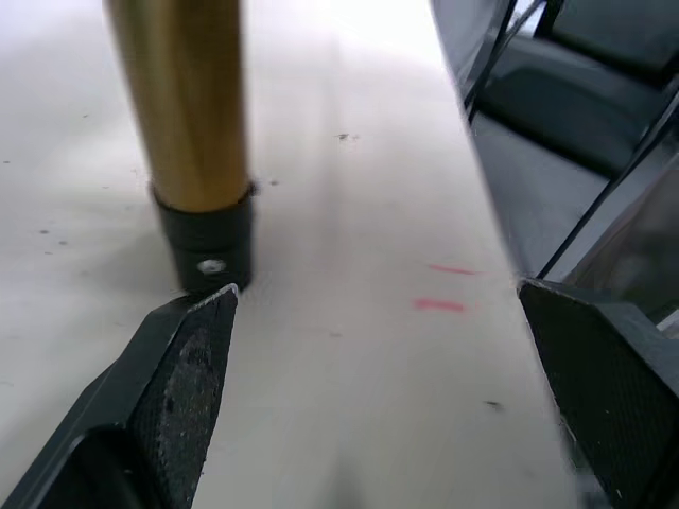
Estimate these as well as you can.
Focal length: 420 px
Q: quick q: the point at (529,290) under 5.9cm from the cam?
A: no
Q: quick q: the point at (312,227) under 47cm from the cam?
A: yes
Q: quick q: the point at (628,325) under 10cm from the cam?
A: yes
